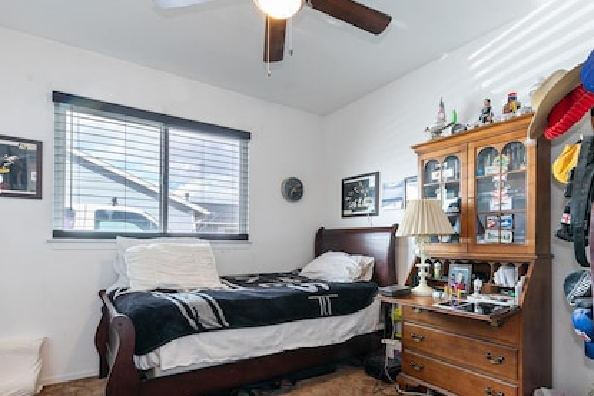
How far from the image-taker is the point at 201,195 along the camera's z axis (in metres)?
3.59

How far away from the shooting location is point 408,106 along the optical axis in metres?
3.29

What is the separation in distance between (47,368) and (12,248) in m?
0.96

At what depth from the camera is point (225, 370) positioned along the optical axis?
2.19m

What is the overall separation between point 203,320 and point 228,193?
1.83 meters

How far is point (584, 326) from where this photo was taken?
1.31m

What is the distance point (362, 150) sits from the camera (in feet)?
12.4

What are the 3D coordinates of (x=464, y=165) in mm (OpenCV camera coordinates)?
(1153, -207, 2431)

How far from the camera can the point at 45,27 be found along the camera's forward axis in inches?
111

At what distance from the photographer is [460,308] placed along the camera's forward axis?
6.40 ft

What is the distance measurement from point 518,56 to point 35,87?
140 inches

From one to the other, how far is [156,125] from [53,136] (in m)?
0.82

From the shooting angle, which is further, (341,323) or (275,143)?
(275,143)

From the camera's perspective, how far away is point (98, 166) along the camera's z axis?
3.10 m

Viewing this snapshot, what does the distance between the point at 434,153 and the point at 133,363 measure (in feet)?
7.91

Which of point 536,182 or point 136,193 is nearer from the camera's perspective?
point 536,182

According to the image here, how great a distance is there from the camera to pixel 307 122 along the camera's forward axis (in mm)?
4321

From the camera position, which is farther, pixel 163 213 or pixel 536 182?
pixel 163 213

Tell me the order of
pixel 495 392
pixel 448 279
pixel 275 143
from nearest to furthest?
pixel 495 392 → pixel 448 279 → pixel 275 143

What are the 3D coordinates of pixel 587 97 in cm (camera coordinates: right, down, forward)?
(130, -43, 160)

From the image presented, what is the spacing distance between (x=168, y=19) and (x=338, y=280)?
2395mm

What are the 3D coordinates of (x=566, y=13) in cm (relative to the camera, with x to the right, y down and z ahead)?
(166, -111, 227)

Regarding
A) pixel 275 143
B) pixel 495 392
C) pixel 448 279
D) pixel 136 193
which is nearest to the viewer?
pixel 495 392
